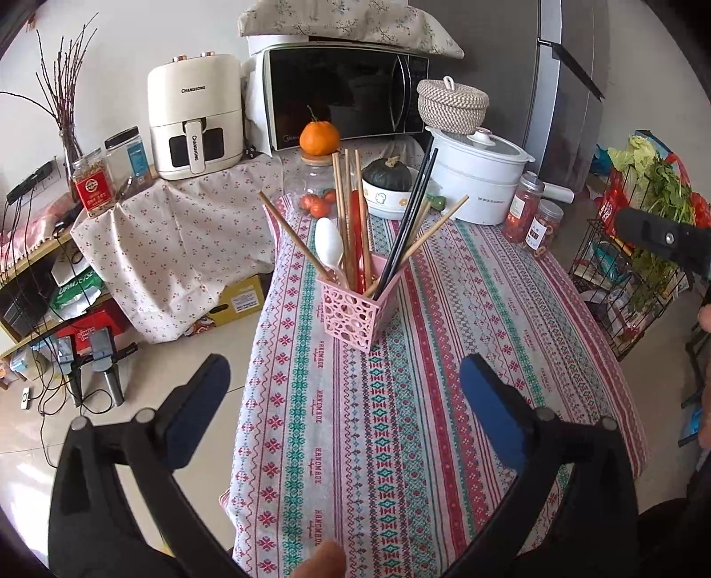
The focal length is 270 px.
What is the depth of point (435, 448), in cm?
23.9
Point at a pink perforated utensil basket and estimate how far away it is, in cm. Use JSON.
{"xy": [354, 318], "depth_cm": 30.4}
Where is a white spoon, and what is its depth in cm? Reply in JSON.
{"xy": [327, 237], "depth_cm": 28.4}
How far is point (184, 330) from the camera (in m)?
0.621
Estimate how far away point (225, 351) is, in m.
0.673
